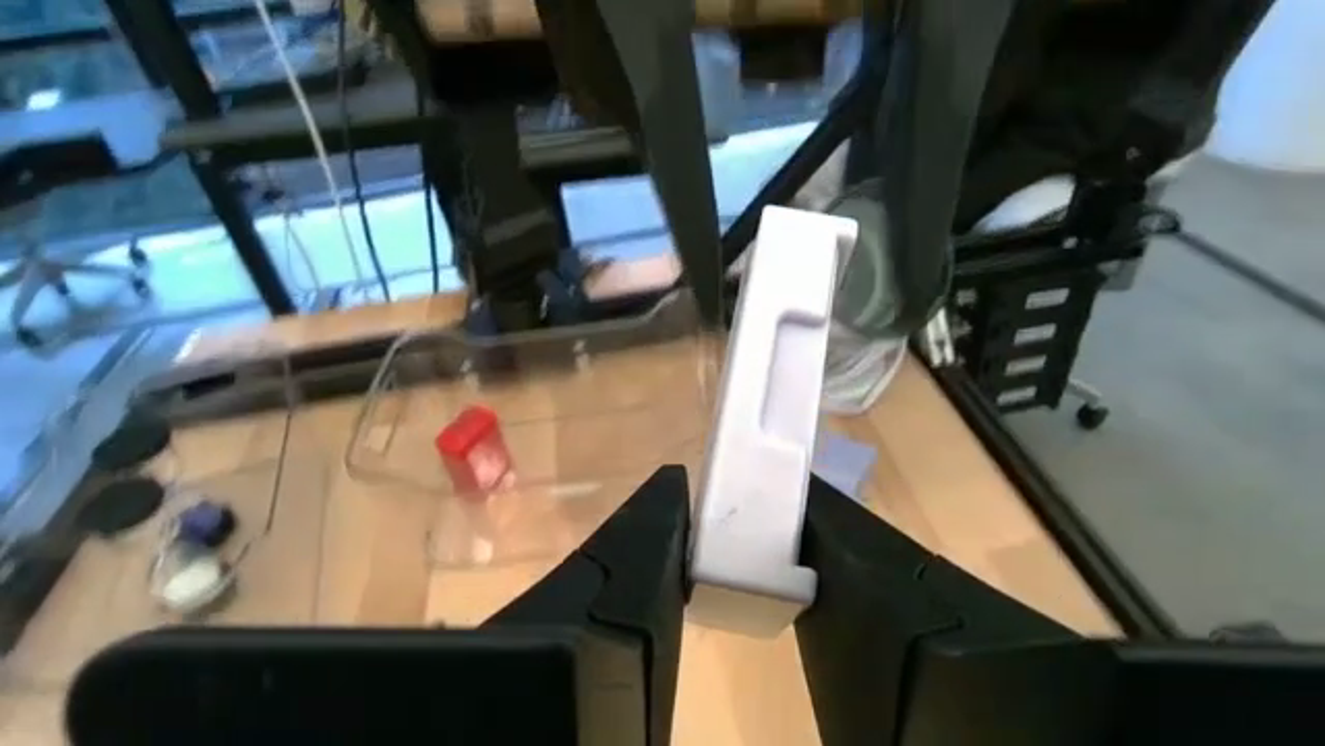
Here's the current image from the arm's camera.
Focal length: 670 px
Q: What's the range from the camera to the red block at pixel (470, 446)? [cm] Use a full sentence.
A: The red block at pixel (470, 446) appears at a camera distance of 49.7cm.
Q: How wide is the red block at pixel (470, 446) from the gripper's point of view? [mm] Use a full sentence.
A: The width across the red block at pixel (470, 446) works out to 45mm.
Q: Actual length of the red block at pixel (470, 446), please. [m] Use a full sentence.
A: Based on the photo, the length of the red block at pixel (470, 446) is estimated at 0.064m.
